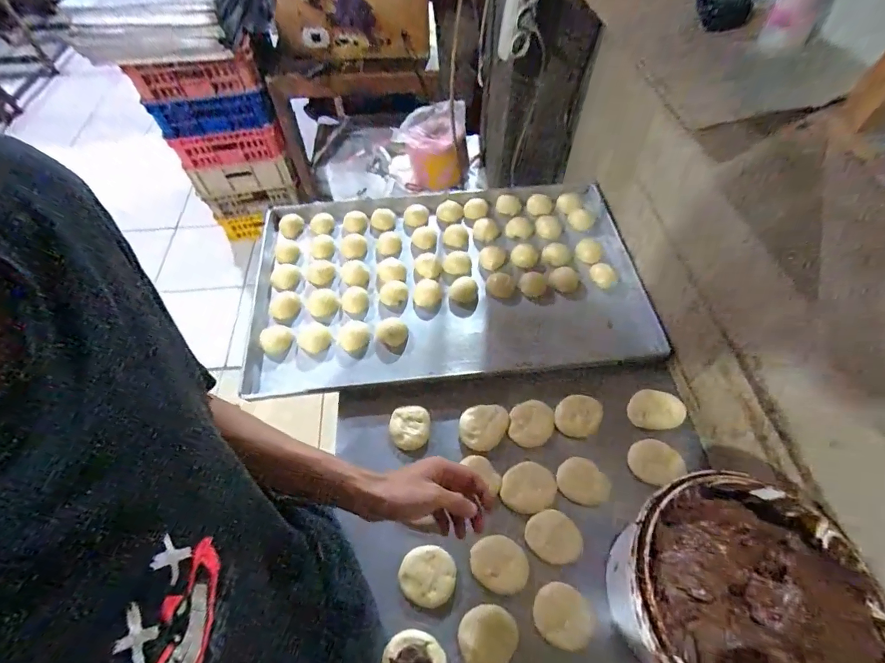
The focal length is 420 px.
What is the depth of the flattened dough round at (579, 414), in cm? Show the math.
Endpoints: (554, 416), (603, 416)
Real size ≈ 7.7 cm
Size in the image = 603 - 554 = 49 px
Distance from the camera = focal length × real size / size in the image = 420 × 7.7 / 49 = 66.0 cm
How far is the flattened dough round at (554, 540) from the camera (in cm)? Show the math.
Endpoints: (524, 537), (582, 538)
Real size ≈ 7.9 cm
Size in the image = √((582 - 524)² + (538 - 537)²) = 58 px
Distance from the camera = focal length × real size / size in the image = 420 × 7.9 / 58 = 57.2 cm
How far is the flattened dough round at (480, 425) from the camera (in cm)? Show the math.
Endpoints: (458, 428), (508, 428)
Real size ≈ 7.7 cm
Size in the image = 508 - 458 = 50 px
Distance from the camera = focal length × real size / size in the image = 420 × 7.7 / 50 = 64.7 cm
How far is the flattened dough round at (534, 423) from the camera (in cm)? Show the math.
Endpoints: (531, 399), (531, 448)
Real size ≈ 7.6 cm
Size in the image = 448 - 399 = 49 px
Distance from the camera = focal length × real size / size in the image = 420 × 7.6 / 49 = 65.1 cm
